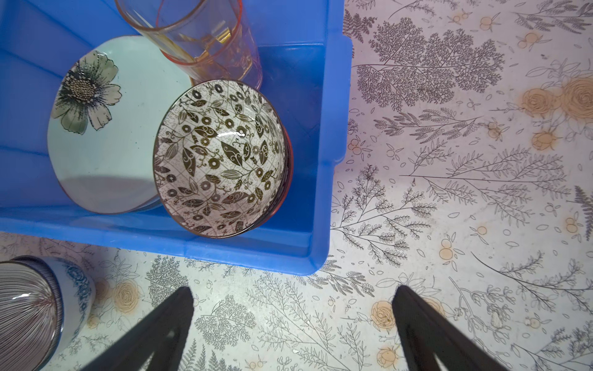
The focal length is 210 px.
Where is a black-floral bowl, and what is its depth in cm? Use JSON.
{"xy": [223, 150], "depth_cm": 21.5}
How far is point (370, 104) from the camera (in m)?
0.25
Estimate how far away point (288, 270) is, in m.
0.15
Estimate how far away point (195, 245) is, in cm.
15.8
